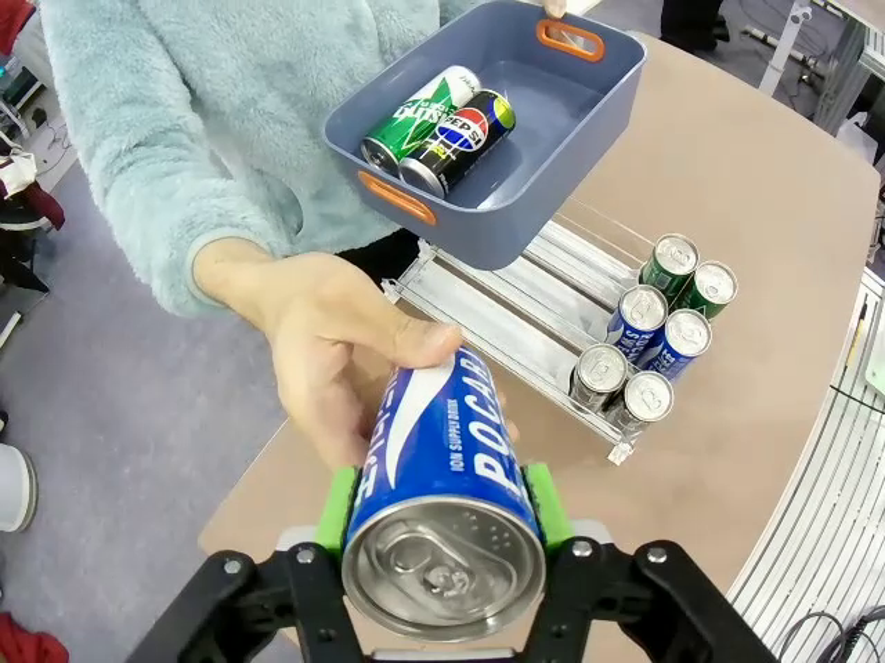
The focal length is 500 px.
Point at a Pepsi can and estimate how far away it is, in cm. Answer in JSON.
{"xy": [465, 137], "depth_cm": 41.7}
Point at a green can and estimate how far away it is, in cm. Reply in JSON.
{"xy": [394, 138], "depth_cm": 42.8}
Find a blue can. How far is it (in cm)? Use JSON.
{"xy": [640, 314], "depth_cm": 48.3}
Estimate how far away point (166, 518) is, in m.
1.48
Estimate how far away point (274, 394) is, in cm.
160.9
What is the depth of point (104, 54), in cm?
30.4
